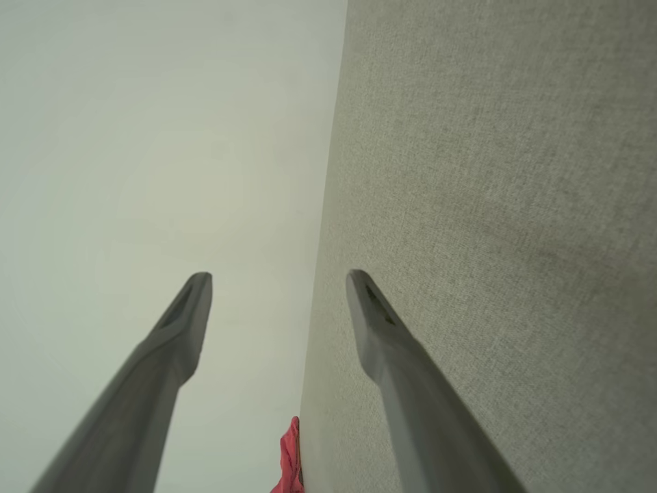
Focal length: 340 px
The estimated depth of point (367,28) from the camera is 308 mm.
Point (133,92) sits 529 mm from the camera.
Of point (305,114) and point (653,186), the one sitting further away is point (305,114).
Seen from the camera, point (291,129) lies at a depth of 612 mm.
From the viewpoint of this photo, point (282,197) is 663 mm away.
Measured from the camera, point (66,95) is 504 mm away.
